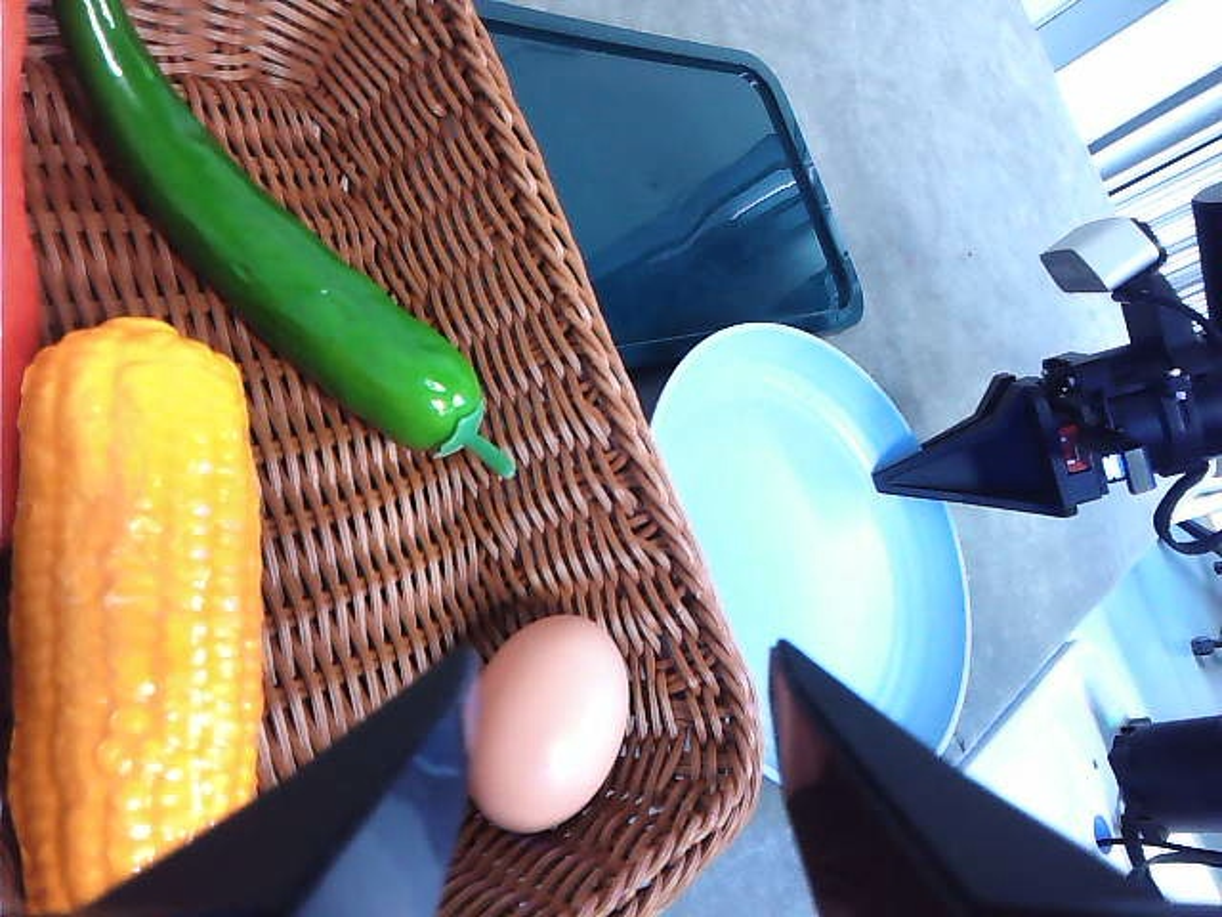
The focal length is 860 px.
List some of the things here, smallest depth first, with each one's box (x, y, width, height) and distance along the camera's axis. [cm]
- yellow corn cob: [10, 317, 252, 596]; 16.8 cm
- red object: [0, 0, 40, 548]; 19.0 cm
- pink egg: [466, 615, 164, 218]; 22.9 cm
- green chili pepper: [55, 0, 459, 478]; 23.6 cm
- brown wicker basket: [27, 0, 733, 915]; 28.1 cm
- light blue plate: [653, 325, 317, 454]; 40.5 cm
- dark teal tray: [477, 2, 386, 365]; 42.5 cm

